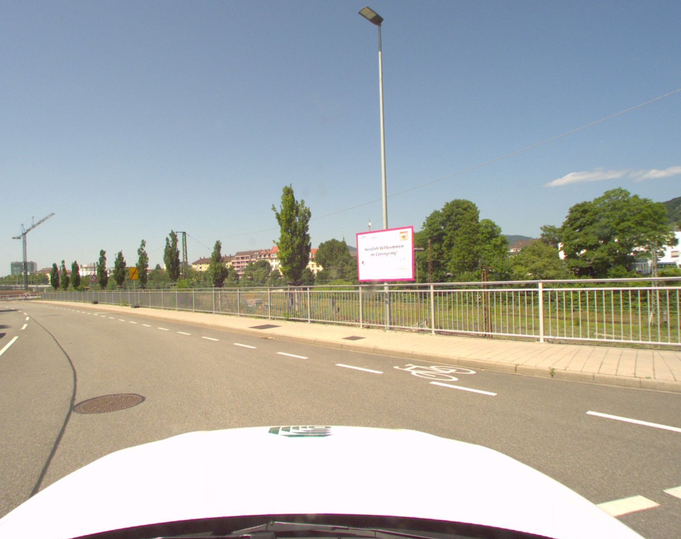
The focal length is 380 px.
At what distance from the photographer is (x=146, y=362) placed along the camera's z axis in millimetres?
7454

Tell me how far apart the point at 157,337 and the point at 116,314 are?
1361 cm

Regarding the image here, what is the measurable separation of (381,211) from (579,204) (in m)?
80.0

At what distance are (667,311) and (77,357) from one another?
11.9 metres

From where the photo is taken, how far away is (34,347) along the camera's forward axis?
9.68 m

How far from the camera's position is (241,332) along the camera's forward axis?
503 inches

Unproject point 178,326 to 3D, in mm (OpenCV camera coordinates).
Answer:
(-6647, 2267, 14851)

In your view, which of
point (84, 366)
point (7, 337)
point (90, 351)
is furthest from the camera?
point (7, 337)

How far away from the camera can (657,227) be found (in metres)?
71.7

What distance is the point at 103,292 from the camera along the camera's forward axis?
3453 cm

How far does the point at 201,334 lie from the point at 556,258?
81.1 m

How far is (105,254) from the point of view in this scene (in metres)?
41.2

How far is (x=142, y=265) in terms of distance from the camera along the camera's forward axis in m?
30.8

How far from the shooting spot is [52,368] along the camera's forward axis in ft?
23.1

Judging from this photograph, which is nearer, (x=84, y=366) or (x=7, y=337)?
(x=84, y=366)

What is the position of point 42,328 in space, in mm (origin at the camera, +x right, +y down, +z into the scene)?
(-12421, 2395, 14440)

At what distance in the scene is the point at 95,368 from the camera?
6869mm

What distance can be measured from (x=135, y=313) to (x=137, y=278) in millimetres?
6269

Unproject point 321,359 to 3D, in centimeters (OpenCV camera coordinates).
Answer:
(-45, 182, 782)

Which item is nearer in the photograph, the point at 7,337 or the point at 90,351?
the point at 90,351

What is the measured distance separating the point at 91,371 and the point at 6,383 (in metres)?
1.28

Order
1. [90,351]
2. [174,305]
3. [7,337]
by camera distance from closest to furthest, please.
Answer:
[90,351] < [7,337] < [174,305]
